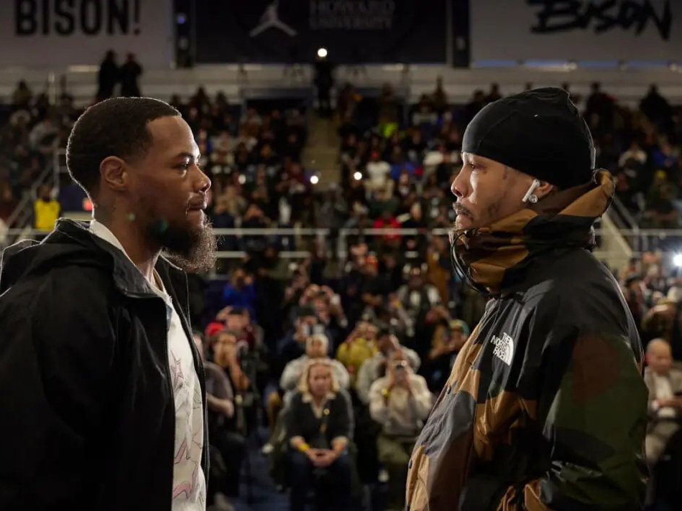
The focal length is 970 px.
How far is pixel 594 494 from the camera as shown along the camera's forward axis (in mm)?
1767

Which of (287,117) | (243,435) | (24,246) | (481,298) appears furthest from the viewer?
(287,117)

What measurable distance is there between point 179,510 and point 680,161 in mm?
15377

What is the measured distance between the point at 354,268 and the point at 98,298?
9388 mm

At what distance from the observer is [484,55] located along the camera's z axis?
18.3 metres

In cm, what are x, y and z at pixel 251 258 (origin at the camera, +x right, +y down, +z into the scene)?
(-107, 4, 1157)

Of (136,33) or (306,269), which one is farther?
(136,33)

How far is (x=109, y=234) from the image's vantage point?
2019 millimetres

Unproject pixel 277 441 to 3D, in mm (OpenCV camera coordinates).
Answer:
(-479, 1392, 7256)

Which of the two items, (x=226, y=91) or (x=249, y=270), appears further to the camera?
(x=226, y=91)

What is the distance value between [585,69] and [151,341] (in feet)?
59.7

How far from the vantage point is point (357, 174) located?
47.9 feet

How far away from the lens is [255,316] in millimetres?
10691

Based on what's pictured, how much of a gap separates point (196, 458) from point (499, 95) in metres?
16.2

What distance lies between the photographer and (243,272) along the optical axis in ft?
36.4

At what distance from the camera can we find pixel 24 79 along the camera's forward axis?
1815cm

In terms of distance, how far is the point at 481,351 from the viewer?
6.85 feet

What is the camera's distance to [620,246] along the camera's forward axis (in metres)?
13.5

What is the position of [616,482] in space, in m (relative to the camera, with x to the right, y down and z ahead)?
(0.50, 0.41, 1.77)

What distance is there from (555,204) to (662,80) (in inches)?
723

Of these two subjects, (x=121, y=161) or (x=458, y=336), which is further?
(x=458, y=336)

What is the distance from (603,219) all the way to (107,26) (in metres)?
9.97

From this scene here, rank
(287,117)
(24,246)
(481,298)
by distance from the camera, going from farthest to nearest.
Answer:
(287,117) > (481,298) > (24,246)
